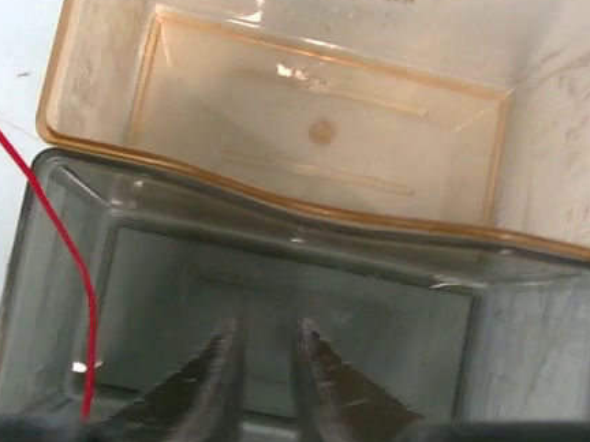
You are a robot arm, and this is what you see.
Need depth of the orange-tinted bin at pixel (101, 59) from the camera. No need to be exact. Write numbers in words.
Seventeen centimetres.

Is the point at (122, 414) farther from the camera than the point at (139, 370), or is it the other way around?
The point at (139, 370).

depth from camera for the point at (506, 412)
No need to be exact. Write numbers in words.
Eighteen centimetres.

Tell me the distance from the camera to the point at (376, 438). No need to be exact. Write numbers in words.
Seven centimetres.

How far does the camera sit from the point at (354, 224)? No need to be exact. Write numbers in words.
Sixteen centimetres.

